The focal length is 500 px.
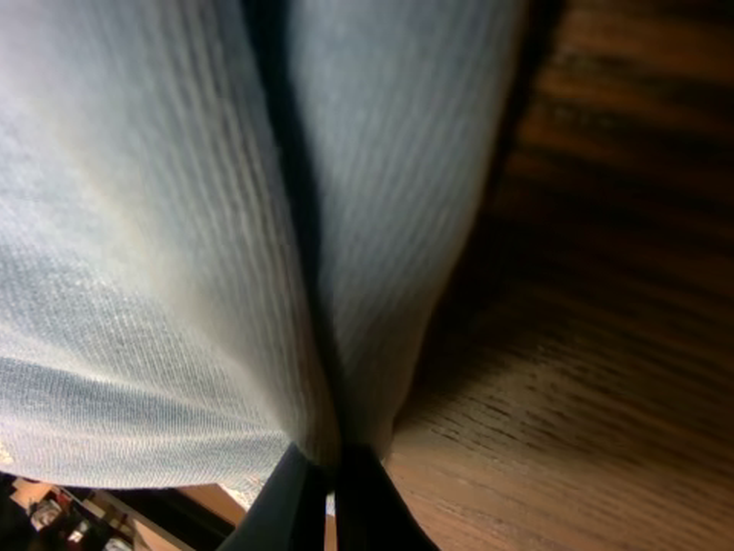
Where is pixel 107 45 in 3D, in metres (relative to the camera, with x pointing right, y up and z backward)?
(-0.027, 0.024, -0.049)

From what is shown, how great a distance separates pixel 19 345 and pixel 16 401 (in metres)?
0.024

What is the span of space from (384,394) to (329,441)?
0.039 feet

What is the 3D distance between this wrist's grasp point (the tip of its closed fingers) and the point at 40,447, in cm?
7.6

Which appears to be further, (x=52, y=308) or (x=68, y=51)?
(x=52, y=308)

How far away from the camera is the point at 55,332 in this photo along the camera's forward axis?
8.1 cm

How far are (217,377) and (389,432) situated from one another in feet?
0.101

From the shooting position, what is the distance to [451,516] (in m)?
0.108

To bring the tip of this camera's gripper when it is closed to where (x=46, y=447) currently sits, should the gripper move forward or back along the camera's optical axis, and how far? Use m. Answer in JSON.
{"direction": "forward", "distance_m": 0.020}

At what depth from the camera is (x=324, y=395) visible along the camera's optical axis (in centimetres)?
7.4

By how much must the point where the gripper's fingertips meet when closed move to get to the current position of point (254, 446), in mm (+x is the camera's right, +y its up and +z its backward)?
(-14, 2, 1)

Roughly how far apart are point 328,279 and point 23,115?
0.044 metres

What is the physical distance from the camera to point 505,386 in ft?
0.223

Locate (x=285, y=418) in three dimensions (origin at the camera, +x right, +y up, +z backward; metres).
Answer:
(-0.013, -0.022, -0.076)

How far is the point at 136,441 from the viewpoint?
4.01 inches

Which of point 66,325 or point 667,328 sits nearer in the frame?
point 667,328

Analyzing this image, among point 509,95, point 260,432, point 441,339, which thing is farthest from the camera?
point 260,432

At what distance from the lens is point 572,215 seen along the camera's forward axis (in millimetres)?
46

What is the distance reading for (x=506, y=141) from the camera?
1.74 inches

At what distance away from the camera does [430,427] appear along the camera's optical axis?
0.085m

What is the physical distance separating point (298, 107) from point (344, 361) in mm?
36

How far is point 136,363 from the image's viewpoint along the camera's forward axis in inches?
3.20

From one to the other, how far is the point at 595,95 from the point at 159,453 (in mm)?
103

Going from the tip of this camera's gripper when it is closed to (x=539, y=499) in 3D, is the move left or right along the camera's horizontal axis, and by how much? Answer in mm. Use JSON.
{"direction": "right", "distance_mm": 36}

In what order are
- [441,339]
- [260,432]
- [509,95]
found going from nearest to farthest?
[509,95] < [441,339] < [260,432]

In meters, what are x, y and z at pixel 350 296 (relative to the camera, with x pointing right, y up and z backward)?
(-0.002, -0.003, -0.063)

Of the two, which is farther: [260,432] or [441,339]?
[260,432]
